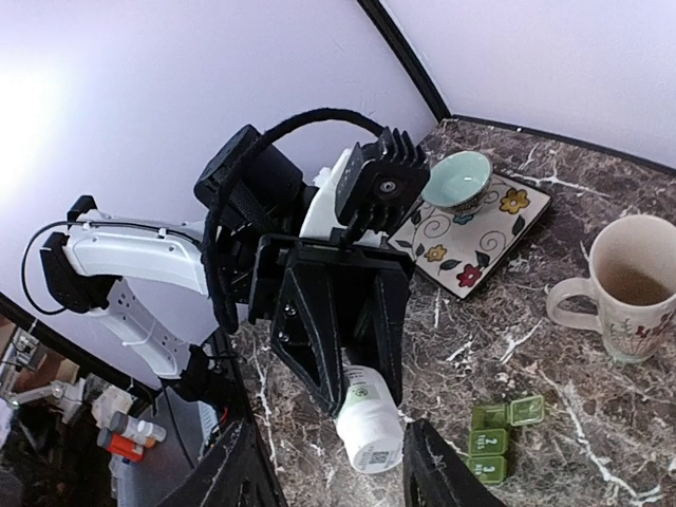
Question: camera to the spot at [135, 409] distance pls
A rough figure will do. Don't use digits.
Answer: Eighty-four centimetres

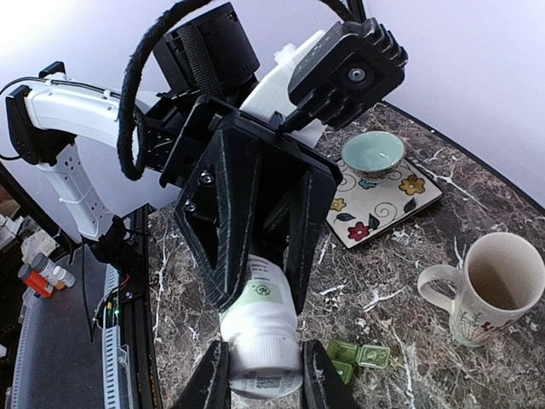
Question: camera to the spot at [174, 348] distance pls
A rough figure will do. Don't use digits.
Answer: Forty-three centimetres

